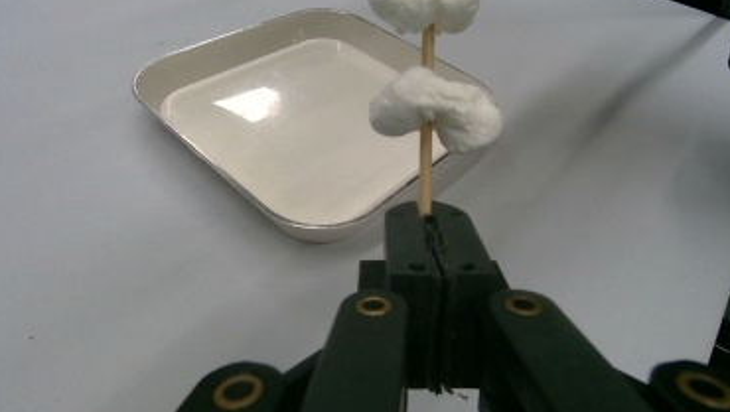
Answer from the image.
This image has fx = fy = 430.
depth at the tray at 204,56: 0.244 m
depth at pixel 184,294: 0.160 m
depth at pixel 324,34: 0.292 m
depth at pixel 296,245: 0.180 m
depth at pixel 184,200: 0.191 m
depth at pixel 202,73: 0.246 m
